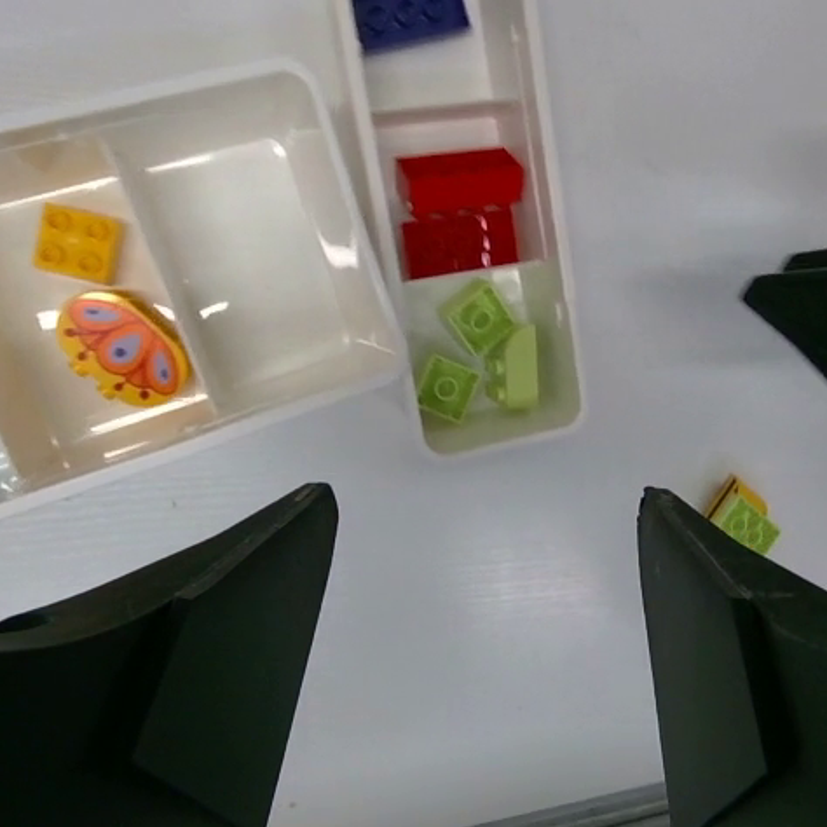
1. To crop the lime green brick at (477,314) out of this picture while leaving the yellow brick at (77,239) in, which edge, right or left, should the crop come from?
right
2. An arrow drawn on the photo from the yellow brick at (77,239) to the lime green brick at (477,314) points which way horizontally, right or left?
right
